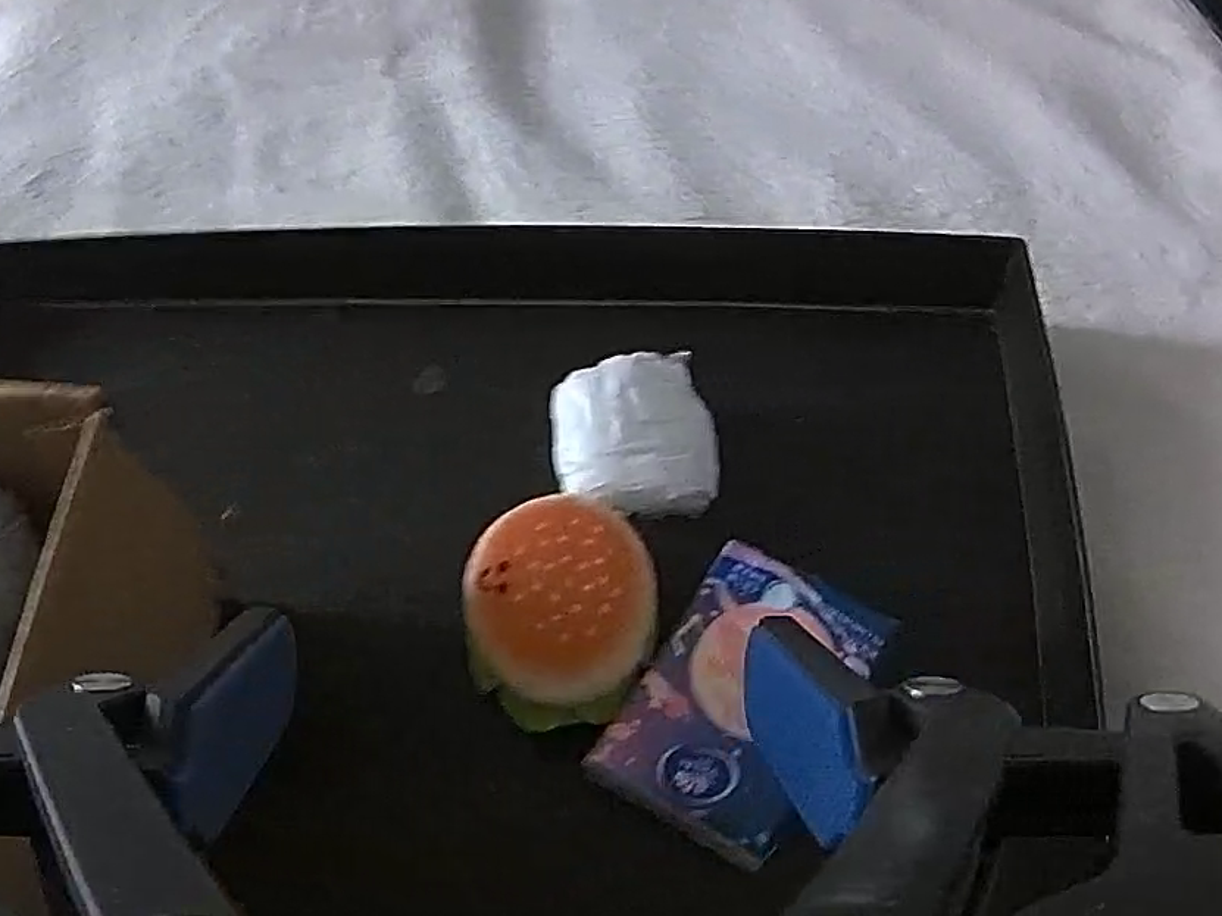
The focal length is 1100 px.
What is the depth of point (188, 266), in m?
0.361
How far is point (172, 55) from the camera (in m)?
0.491
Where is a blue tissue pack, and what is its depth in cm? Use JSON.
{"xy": [694, 724], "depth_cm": 25.0}
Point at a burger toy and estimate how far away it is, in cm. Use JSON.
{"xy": [562, 613], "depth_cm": 26.1}
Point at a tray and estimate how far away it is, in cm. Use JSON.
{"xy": [1033, 430], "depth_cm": 29.2}
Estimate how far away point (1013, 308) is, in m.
0.311
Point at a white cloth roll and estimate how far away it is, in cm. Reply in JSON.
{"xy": [635, 437], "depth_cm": 29.0}
